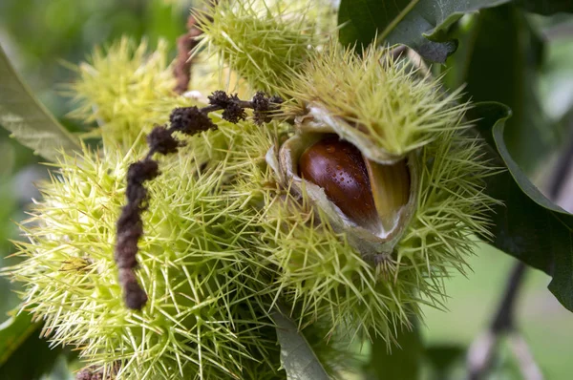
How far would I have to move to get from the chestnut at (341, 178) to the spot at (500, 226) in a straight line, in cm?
Estimated: 5.3 centimeters.

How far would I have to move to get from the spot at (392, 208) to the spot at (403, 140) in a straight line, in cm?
Estimated: 2.3 centimeters.

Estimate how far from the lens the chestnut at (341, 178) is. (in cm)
22.0 centimeters, roughly.

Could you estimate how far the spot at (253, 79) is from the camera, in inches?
The depth is 9.3 inches.

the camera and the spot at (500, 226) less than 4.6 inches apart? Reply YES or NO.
NO

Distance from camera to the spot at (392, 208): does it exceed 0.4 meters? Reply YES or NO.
NO

